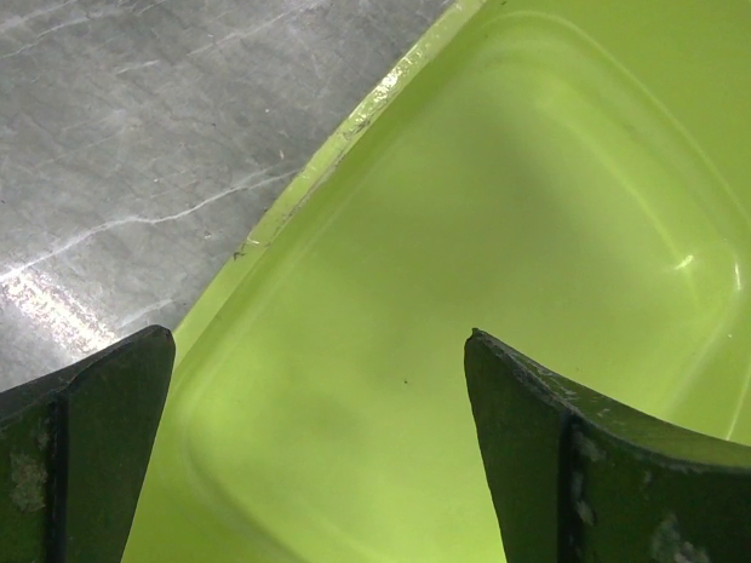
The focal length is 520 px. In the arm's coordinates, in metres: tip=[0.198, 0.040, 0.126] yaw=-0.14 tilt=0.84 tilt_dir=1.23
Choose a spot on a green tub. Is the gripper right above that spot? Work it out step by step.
Green tub: pixel (575, 190)
Spot straight below the gripper: (274, 292)
Error right in the image ≈ 0.167 m
Error up in the image ≈ 0.056 m
Image right, in the arm's axes = (cos(yaw), sin(yaw)) = (cos(-0.14), sin(-0.14)) = (0.990, -0.140)
Image up, in the arm's axes = (-sin(yaw), cos(yaw)) = (0.140, 0.990)
Move = error right · image right + error up · image up = 0.167 · (0.990, -0.140) + 0.056 · (0.140, 0.990) = (0.173, 0.032) m
Target = tip + move = (0.198, 0.040) + (0.173, 0.032) = (0.371, 0.072) m
Distance to move = √(0.173² + 0.032²) = 0.176 m
Lined up (within 0.02 m)? 0.176 ≥ 0.02, so no
